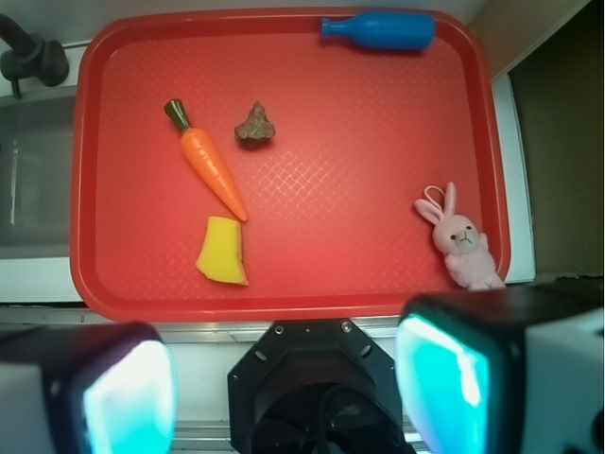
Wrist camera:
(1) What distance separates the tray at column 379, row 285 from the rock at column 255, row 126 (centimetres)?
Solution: 18.4 centimetres
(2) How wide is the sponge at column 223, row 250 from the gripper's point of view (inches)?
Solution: 1.3 inches
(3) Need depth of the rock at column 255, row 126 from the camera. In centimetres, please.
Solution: 27.2 centimetres
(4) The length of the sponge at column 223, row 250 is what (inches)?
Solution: 2.2 inches
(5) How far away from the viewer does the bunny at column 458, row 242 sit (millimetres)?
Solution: 272 millimetres
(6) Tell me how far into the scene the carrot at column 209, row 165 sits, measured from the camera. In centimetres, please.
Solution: 27.8 centimetres
